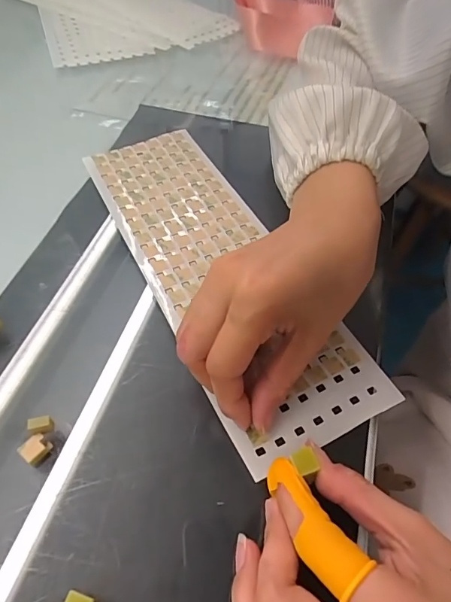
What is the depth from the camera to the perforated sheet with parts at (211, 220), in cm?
29.4
